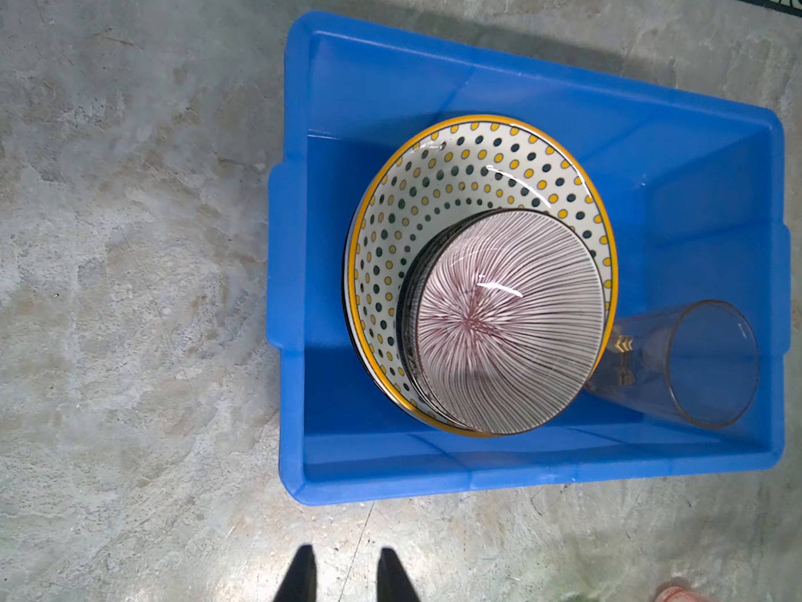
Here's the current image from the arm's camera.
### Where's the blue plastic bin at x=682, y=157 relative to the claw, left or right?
Hmm, right.

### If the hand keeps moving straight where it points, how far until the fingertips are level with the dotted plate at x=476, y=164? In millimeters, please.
Estimated 244 millimeters.

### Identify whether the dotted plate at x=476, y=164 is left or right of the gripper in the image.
right

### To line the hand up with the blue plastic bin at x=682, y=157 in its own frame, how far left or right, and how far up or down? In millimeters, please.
Go 285 millimeters right and 73 millimeters up.

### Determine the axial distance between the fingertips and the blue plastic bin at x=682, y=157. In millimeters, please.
The blue plastic bin at x=682, y=157: 287 millimeters.

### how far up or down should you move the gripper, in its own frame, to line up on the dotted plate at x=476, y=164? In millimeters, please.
The gripper should go 70 millimeters up.

